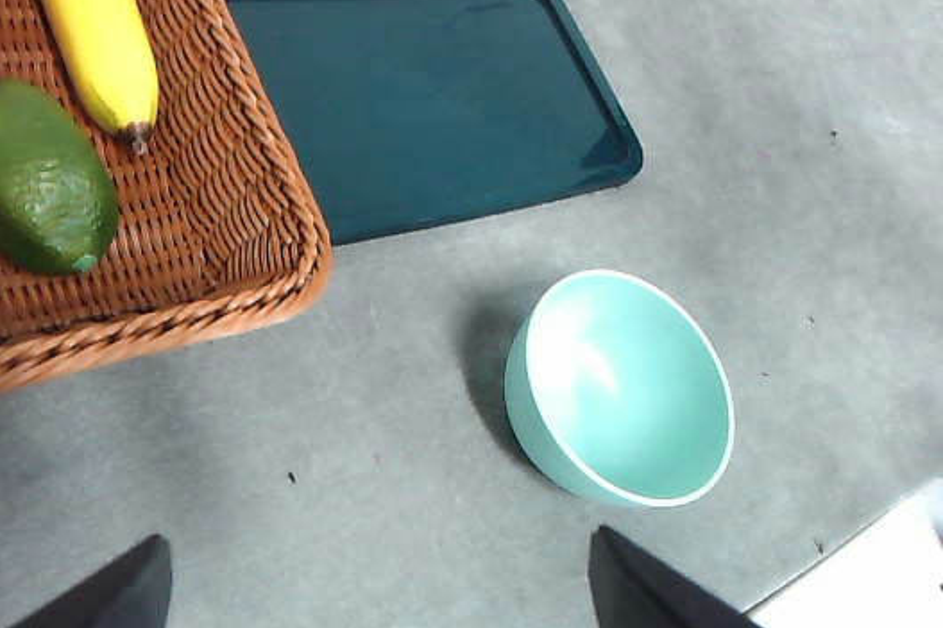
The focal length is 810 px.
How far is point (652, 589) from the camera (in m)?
0.099
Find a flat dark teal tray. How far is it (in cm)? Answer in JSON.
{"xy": [426, 93], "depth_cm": 49.0}
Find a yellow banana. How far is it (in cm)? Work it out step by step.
Position in the image: (92, 22)
Opposite edges: (59, 49), (141, 22)
Size in the image = √((141 - 59)² + (49 - 22)²) = 86 px
Real size ≈ 3.7 cm
Depth = focal length × real size / size in the image = 810 × 3.7 / 86 = 34.8 cm
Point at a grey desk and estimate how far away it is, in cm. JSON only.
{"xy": [337, 519], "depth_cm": 36.4}
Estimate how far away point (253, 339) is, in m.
0.381
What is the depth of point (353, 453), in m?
0.380
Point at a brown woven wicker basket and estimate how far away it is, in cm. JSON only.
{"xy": [229, 271], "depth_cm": 37.0}
